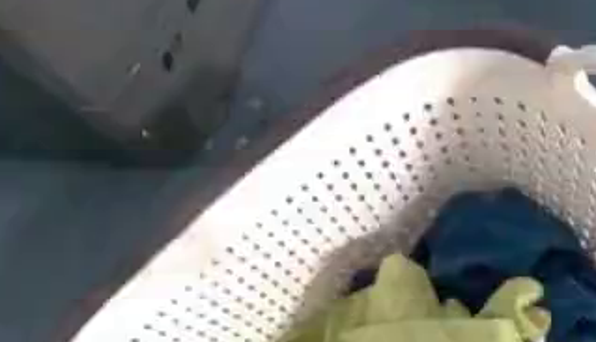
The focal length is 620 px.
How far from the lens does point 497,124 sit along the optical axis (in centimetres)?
40.6

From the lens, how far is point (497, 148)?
42.9 cm

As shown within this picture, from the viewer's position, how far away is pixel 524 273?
0.440 meters

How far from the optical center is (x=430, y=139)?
43.4cm

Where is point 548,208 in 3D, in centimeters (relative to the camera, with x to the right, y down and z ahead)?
(17.7, 2.8, 44.8)

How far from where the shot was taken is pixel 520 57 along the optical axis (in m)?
0.348

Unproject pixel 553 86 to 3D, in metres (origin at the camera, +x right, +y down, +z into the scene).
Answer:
(0.139, -0.045, 0.350)

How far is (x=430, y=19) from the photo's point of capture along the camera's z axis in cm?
63.6

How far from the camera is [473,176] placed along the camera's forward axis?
46.3 cm

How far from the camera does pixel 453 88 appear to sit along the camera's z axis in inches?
15.58

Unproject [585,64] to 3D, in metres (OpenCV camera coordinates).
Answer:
(0.140, -0.051, 0.315)

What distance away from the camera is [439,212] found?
1.601ft
